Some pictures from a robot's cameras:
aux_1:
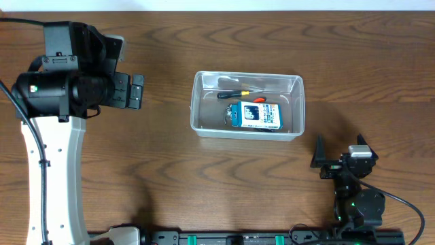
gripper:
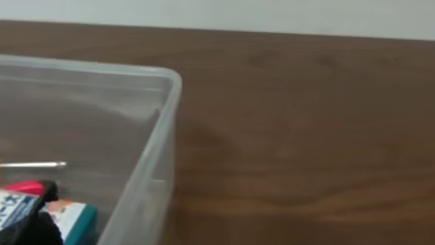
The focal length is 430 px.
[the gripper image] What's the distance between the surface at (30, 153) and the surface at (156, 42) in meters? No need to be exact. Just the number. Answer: 0.26
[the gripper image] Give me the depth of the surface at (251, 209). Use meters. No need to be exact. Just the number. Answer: 0.33
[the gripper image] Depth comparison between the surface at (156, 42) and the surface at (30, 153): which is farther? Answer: surface at (156, 42)
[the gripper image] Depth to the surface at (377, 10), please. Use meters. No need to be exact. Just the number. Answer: 0.57
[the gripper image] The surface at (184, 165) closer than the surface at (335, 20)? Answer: Yes
